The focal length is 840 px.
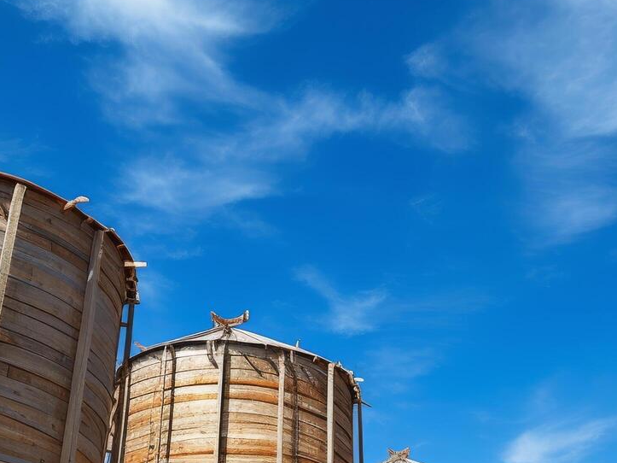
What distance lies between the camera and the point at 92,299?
13.7 metres

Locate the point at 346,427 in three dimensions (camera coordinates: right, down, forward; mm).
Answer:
(968, 4975, 21174)

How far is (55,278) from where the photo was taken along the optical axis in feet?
43.4

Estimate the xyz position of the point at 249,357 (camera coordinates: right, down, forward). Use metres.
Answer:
(-1.38, 2.95, 19.56)

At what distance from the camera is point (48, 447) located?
1213 cm

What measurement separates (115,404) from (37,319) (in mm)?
9468

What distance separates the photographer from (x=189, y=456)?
60.1 ft

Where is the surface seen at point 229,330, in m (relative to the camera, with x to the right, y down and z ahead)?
(-1.93, 2.39, 20.30)

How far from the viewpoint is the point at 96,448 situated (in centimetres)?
1357

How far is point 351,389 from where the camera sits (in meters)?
21.9

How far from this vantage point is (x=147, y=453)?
61.9ft

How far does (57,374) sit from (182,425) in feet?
21.5

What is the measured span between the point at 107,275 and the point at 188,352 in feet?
18.0

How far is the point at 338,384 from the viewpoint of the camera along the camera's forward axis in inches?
837

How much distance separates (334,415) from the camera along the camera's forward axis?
2041cm
